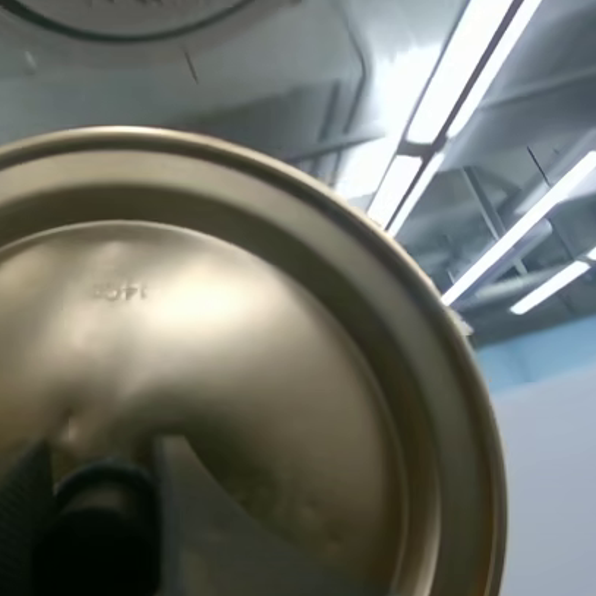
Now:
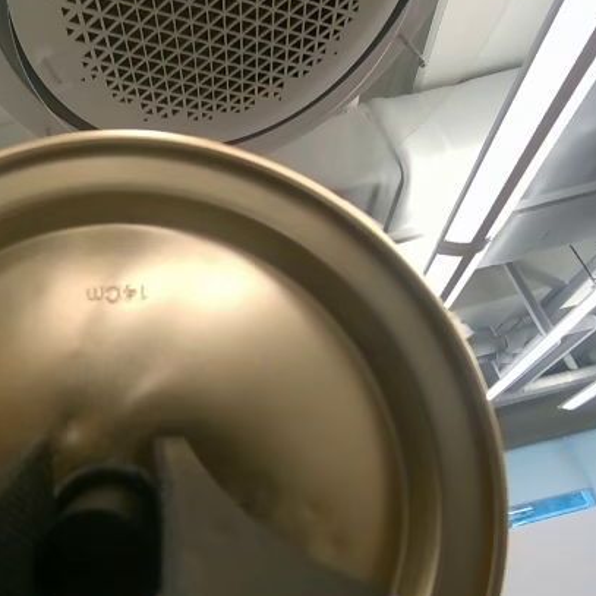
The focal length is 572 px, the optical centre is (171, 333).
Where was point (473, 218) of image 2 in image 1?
[435, 118]
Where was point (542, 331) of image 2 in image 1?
[496, 237]
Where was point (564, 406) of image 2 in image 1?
[514, 310]
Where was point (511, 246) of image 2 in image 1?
[471, 148]
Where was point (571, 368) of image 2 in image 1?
[521, 273]
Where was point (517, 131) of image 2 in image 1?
[483, 18]
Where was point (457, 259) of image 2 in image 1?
[417, 161]
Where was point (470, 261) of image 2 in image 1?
[430, 161]
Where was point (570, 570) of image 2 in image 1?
[516, 443]
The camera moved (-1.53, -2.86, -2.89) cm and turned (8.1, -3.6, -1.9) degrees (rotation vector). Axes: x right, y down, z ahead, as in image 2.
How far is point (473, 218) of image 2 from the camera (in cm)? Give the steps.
Same point in image 1: (435, 118)
Lens distortion: small
With the camera's turn undone = (435, 118) rotated by (-8.1, 3.6, 1.9) degrees = (474, 210)
Disparity in y = 210 − 218 = -8 px, too small to triangulate
Depth ≈ 191.2 cm
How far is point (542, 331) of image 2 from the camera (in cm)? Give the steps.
Same point in image 1: (496, 237)
Lens distortion: small
With the camera's turn undone = (496, 237) rotated by (-8.1, 3.6, 1.9) degrees = (543, 328)
Disparity in y = 328 − 331 = -3 px, too small to triangulate
Depth ≈ 367.7 cm
